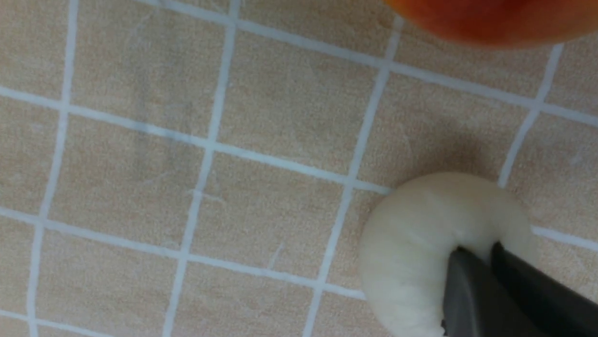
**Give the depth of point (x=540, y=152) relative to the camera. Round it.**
About 14 cm.

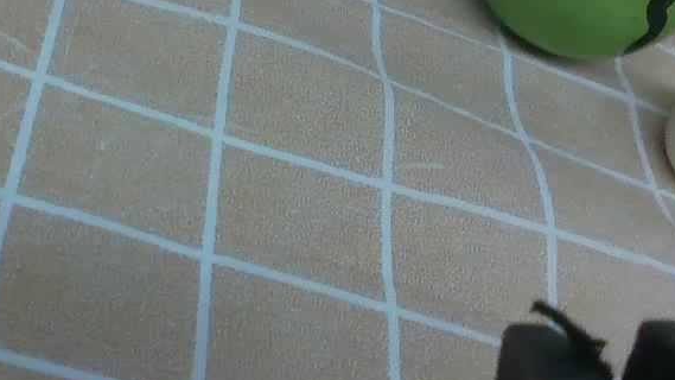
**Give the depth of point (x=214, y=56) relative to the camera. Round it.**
About 30 cm.

